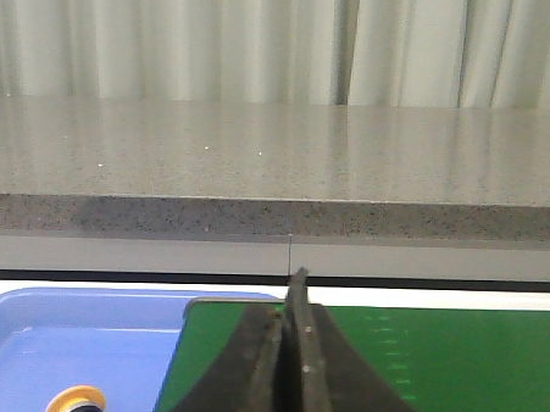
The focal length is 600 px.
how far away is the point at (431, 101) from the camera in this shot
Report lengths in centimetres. Roughly 121.6 cm from the viewpoint.
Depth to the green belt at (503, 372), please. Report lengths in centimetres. Roughly 36.5 cm.
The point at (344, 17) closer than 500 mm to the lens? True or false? False
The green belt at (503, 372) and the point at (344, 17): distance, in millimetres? roughly 934 mm
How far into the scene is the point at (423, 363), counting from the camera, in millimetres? Its depth is about 372 mm.
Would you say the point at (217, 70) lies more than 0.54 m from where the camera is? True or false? True
